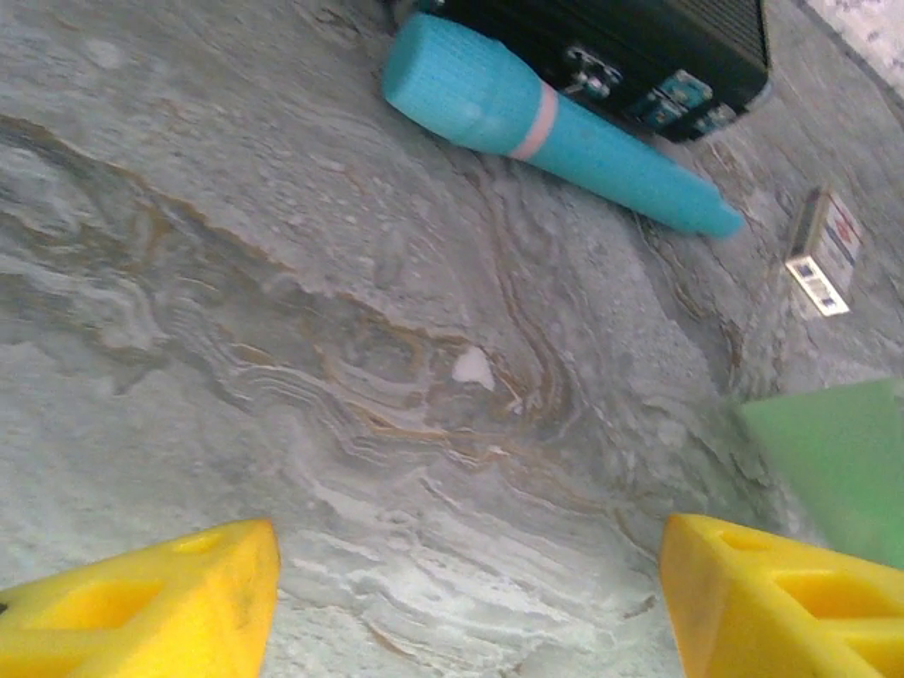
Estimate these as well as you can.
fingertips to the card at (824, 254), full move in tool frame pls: In the gripper's frame, the offset from the fingertips to the card at (824, 254) is 26.2 cm right, 4.5 cm down and 32.4 cm forward.
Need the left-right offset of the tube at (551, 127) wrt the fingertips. 3.8 cm right to line up with the tube at (551, 127).
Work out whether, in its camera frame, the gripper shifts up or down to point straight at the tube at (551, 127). Needs to go up.
